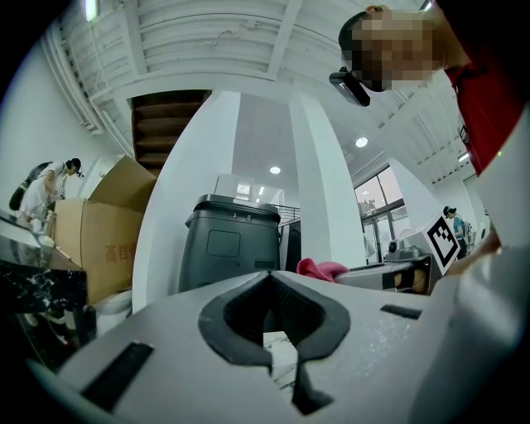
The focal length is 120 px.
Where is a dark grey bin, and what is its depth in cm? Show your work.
Position in the image: (231, 243)
Endpoints: (185, 243), (278, 244)
Size in pixels = sqrt((278 - 185)**2 + (244 - 243)**2) = 93 px
Real size ~ 51.1 cm
Distance from the camera = focal length * real size / size in pixels = 120 * 51.1 / 93 = 65.9 cm
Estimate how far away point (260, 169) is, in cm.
387.0
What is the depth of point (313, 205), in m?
0.597
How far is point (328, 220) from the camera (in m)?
0.472
